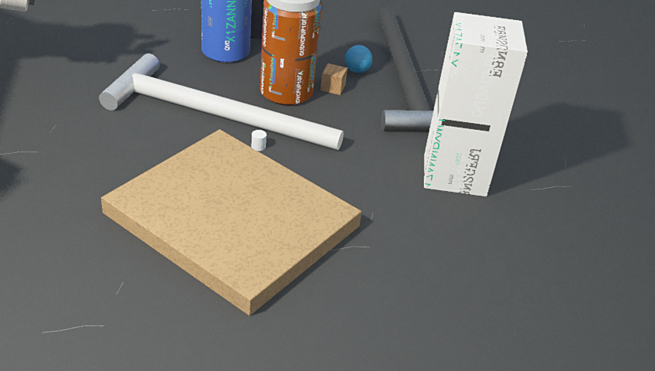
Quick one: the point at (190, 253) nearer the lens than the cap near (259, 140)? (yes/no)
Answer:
yes
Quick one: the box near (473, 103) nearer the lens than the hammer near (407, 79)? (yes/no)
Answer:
yes
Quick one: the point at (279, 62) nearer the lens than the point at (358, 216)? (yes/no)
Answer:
no
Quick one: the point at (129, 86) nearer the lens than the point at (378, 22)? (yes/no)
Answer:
yes
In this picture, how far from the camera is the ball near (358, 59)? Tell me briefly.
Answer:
That's 113.3 cm.
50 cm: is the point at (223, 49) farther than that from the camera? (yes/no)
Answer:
yes
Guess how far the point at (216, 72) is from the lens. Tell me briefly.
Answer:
Roughly 112.7 cm from the viewpoint.
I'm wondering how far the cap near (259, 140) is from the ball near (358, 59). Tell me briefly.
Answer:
Estimated: 23.3 cm.
